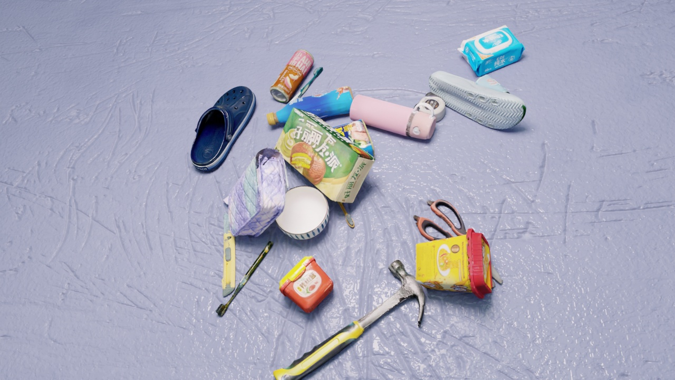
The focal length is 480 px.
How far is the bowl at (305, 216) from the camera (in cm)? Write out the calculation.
Edges: (303, 185), (303, 239)
True size parallel to the image plane ≈ 11.6 cm
Size in pixels = 239 - 185 = 54 px
Depth = focal length × true size / size in pixels = 480 × 11.6 / 54 = 103.1 cm
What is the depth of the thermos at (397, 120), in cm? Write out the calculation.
Edges: (350, 107), (434, 129)
True size parallel to the image plane ≈ 20.5 cm
Size in pixels = √((434 - 350)² + (129 - 107)²) = 87 px
Depth = focal length × true size / size in pixels = 480 × 20.5 / 87 = 113.1 cm
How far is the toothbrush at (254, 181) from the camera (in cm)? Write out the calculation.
Edges: (224, 199), (284, 199)
True size parallel to the image plane ≈ 14.3 cm
Size in pixels = 284 - 224 = 60 px
Depth = focal length × true size / size in pixels = 480 × 14.3 / 60 = 114.4 cm
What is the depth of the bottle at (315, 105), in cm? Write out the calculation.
Edges: (267, 120), (353, 98)
True size parallel to the image plane ≈ 21.9 cm
Size in pixels = √((353 - 267)² + (120 - 98)²) = 89 px
Depth = focal length × true size / size in pixels = 480 × 21.9 / 89 = 118.1 cm
